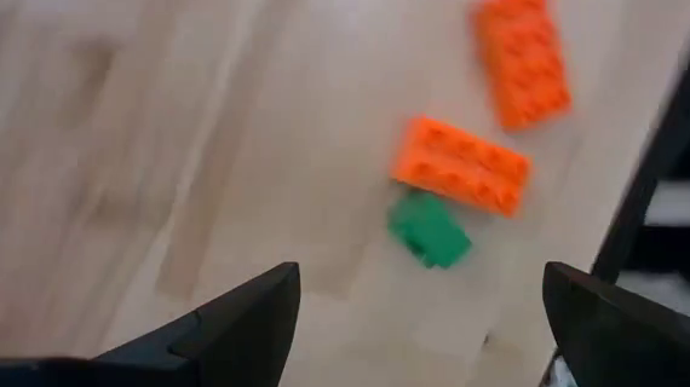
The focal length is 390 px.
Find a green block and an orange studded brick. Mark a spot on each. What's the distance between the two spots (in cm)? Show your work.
Green block: at (424, 224), depth: about 18.3 cm
Orange studded brick: at (450, 162), depth: about 17.9 cm
Gap in the image plane: about 3.1 cm
Depth gap = 18.3 - 17.9 = 0.4 cm
Distance = sqrt(gap in the image plane^2 + depth gap^2) = sqrt(3.1^2 + 0.4^2) = 3.1 cm
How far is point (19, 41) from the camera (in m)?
0.151
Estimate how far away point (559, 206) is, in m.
0.229
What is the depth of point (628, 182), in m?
0.239
